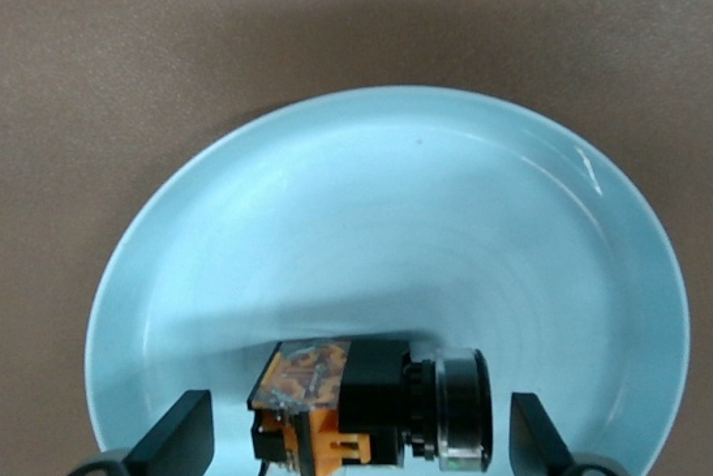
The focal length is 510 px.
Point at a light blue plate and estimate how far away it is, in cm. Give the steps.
Position in the image: (433, 215)
Edges: (93, 311), (687, 311)
Apparent size = 687 - 93 = 594 px
True size ~ 17.7 cm
Distance from the camera = focal length * true size / apparent size = 510 * 17.7 / 594 = 15.2 cm
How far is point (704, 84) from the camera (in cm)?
15.5
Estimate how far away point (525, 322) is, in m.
0.166
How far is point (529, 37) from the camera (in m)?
0.147
